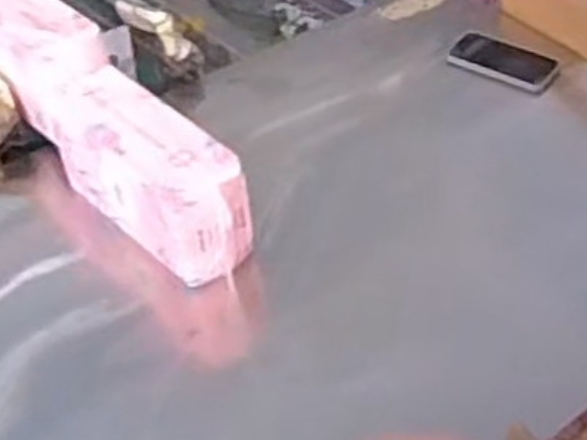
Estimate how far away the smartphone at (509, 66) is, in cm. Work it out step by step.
Opposite edges: (453, 44), (554, 80)
Actual size parallel to the image plane ≈ 14.9 cm
Size in pixels = √((554 − 453)² + (80 − 44)²) = 107 px
Focal length ≈ 960 px
Distance from the camera = focal length × actual size ÷ size in pixels = 960 × 14.9 ÷ 107 = 133.7 cm
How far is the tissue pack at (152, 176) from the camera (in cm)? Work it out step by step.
Opposite edges: (63, 94), (250, 254)
Actual size parallel to the image plane ≈ 26.9 cm
Size in pixels = √((250 − 63)² + (254 − 94)²) = 246 px
Distance from the camera = focal length × actual size ÷ size in pixels = 960 × 26.9 ÷ 246 = 105.0 cm
